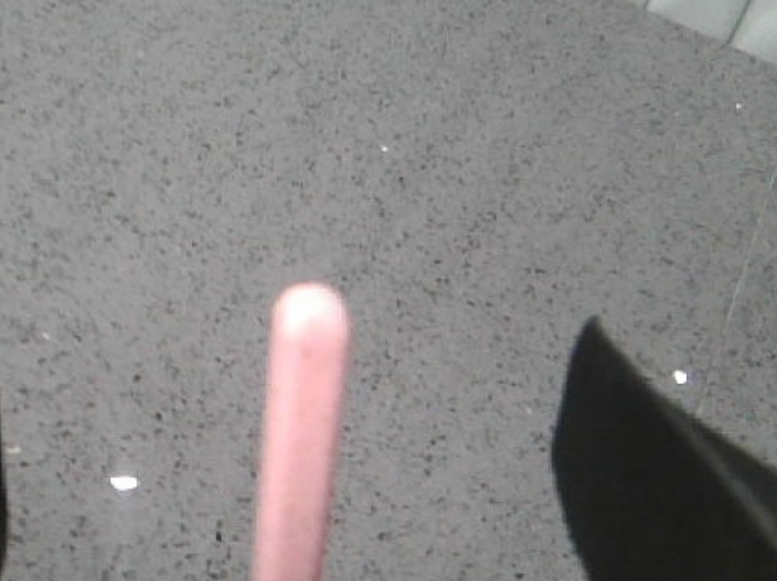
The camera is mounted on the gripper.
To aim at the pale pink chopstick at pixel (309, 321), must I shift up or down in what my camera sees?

up

